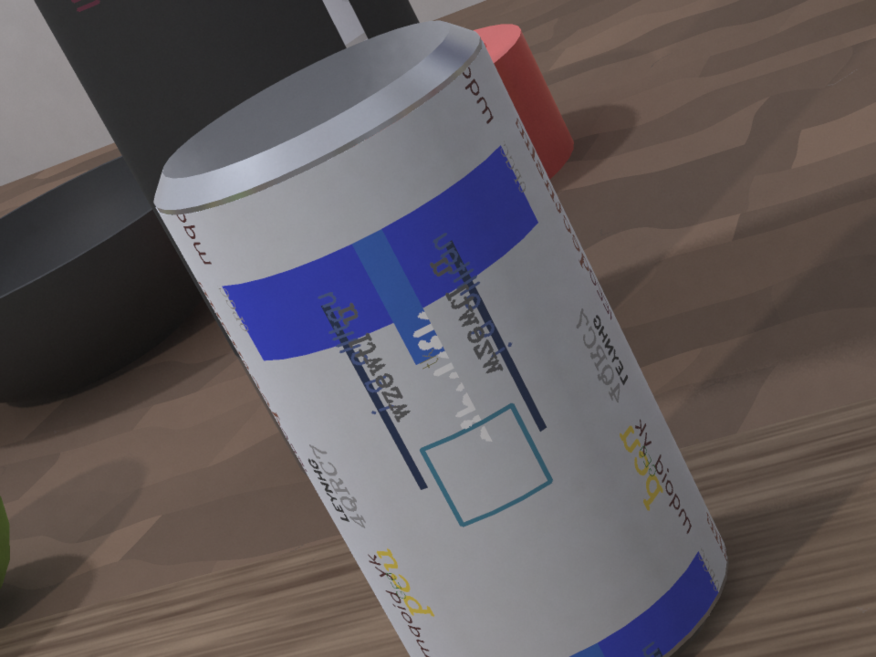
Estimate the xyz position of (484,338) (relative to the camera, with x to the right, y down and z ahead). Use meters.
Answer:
(0.008, 0.002, 0.300)

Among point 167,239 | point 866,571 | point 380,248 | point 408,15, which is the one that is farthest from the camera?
point 167,239

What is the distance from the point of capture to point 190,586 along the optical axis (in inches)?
18.30

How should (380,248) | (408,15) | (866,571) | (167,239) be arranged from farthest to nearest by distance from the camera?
(167,239), (408,15), (866,571), (380,248)

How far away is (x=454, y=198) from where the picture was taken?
0.967 feet

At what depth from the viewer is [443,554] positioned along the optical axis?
314 millimetres

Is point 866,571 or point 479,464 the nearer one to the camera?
point 479,464

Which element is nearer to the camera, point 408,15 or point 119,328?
point 408,15

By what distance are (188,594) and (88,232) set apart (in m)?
0.345

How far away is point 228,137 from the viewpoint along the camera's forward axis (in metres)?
0.315

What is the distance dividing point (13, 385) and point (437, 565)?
373mm

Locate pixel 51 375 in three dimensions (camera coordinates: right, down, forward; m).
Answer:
(-0.144, 0.017, 0.652)

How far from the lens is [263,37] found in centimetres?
42.9

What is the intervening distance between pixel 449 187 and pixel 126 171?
49.6cm

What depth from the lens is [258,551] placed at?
466mm

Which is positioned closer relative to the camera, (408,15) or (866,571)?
(866,571)

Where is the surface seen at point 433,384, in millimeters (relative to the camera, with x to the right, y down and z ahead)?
(-1, 10, 300)

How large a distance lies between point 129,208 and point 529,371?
494mm

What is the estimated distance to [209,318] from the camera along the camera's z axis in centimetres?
68.9

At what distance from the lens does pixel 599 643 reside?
1.046 feet

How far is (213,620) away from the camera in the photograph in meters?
0.440

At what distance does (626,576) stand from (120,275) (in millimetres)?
354

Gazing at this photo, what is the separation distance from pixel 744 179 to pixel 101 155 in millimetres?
688
